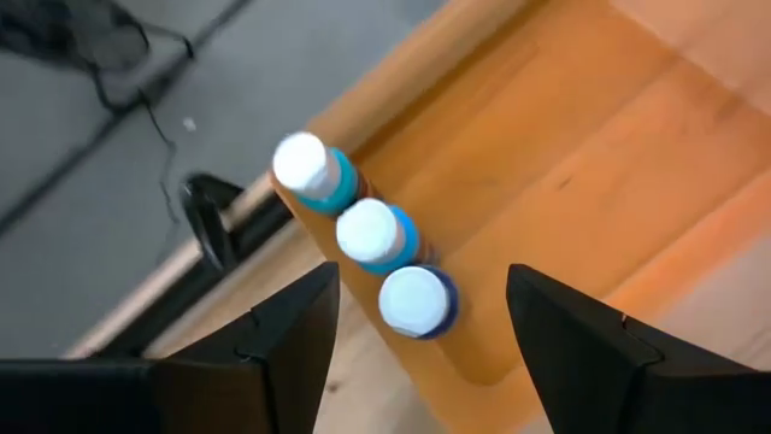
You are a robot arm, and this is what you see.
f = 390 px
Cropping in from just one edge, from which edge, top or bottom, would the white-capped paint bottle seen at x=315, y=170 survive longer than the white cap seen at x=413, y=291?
bottom
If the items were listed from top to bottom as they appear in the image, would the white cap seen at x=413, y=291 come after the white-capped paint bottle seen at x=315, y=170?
yes
